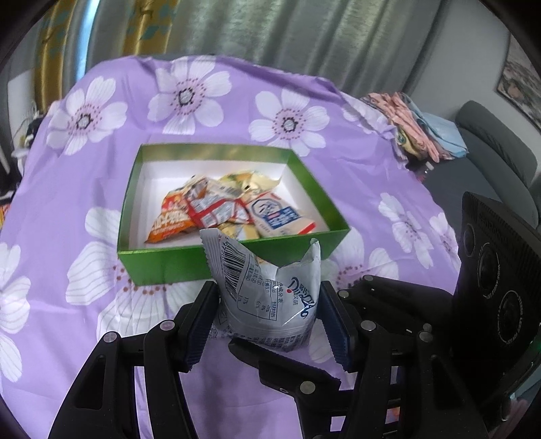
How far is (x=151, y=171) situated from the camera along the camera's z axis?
11.65 inches

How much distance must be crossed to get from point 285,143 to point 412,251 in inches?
16.82

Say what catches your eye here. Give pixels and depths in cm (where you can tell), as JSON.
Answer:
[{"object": "green box", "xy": [189, 267], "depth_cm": 19.7}, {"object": "crumpled white snack packet", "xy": [263, 270], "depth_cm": 10.5}, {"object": "grey sofa", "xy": [490, 152]}]

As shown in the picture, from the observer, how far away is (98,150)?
30.2 centimetres

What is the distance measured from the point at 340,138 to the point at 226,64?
39.8 cm

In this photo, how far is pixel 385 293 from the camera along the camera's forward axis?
0.403 feet

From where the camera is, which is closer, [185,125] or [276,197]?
[276,197]

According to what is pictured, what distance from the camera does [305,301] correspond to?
96mm

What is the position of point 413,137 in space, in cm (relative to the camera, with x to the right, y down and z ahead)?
(53.6, -34.5, 58.0)

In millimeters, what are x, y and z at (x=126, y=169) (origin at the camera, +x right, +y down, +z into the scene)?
(-259, -112, 303)

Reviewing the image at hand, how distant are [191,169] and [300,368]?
329mm

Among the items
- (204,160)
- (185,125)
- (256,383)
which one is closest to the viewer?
(256,383)

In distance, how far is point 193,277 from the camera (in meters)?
0.217

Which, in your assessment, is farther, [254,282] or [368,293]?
[368,293]

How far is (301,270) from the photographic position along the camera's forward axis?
0.348 ft

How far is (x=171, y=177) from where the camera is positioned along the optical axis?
320 mm

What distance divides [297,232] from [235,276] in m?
0.175

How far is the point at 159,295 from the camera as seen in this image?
20.0 cm
